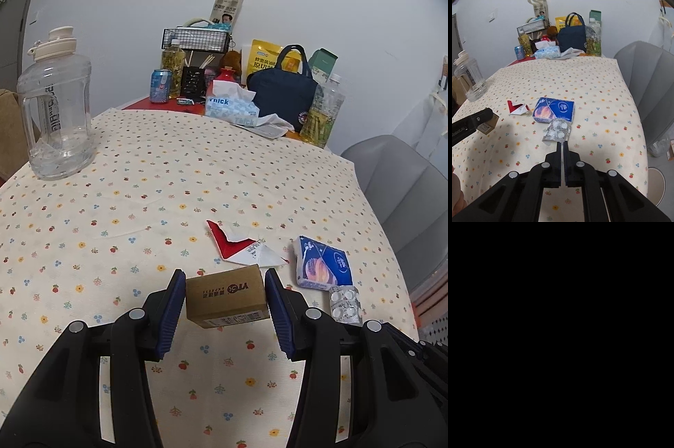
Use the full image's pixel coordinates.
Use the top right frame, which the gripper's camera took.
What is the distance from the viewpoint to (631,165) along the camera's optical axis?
0.120m

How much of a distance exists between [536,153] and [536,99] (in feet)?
0.476

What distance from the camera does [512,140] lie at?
17.7 centimetres

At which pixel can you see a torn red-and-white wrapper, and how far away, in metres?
(518, 108), 0.229 metres

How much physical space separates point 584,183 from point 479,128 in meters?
0.187

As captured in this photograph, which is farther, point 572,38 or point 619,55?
point 572,38

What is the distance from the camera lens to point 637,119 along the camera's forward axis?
0.604 feet

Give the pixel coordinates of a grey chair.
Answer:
(657, 82)

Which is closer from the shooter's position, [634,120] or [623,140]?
[623,140]

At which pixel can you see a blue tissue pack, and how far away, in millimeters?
(554, 109), 196 millimeters

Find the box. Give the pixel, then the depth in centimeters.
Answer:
(489, 125), 14.0 centimeters

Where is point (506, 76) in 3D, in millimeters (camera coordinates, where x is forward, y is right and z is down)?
(442, -272, -173)

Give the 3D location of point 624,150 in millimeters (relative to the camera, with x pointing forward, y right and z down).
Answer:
(142, 102, 62)

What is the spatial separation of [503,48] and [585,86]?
45.47 inches

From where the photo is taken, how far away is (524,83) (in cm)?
33.9

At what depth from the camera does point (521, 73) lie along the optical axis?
1.392 feet

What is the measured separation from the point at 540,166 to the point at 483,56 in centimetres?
159.0

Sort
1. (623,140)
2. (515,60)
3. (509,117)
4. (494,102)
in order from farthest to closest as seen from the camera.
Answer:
1. (515,60)
2. (494,102)
3. (509,117)
4. (623,140)

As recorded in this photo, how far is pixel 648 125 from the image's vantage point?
1.271 feet

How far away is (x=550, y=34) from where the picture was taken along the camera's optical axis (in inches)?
28.50

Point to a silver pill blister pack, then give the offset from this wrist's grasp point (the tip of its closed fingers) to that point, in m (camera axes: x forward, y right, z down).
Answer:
(558,130), offset (0.029, -0.005, -0.014)

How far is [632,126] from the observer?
0.172 meters
